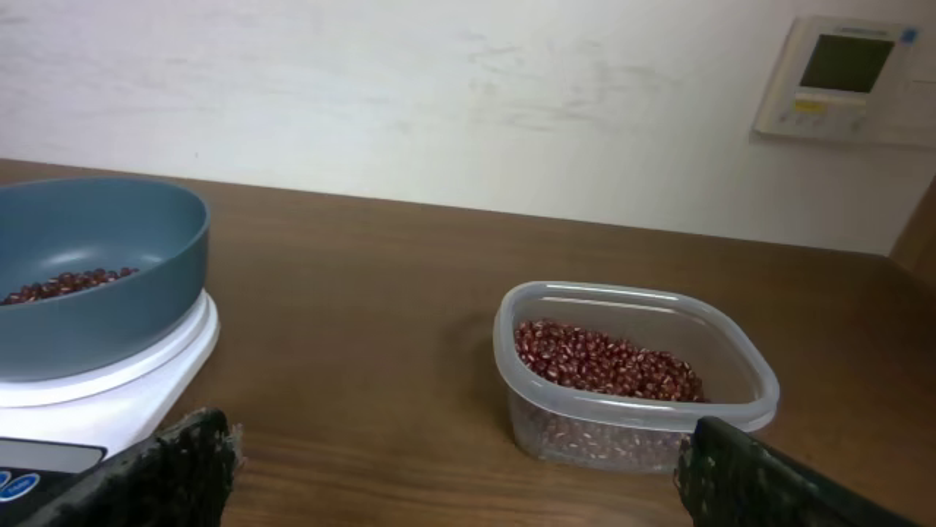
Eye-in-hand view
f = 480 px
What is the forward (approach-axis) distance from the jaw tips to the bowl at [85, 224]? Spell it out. Two hundred fifty-four millimetres.
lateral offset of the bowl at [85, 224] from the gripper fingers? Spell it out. Left: two hundred eighty-two millimetres.
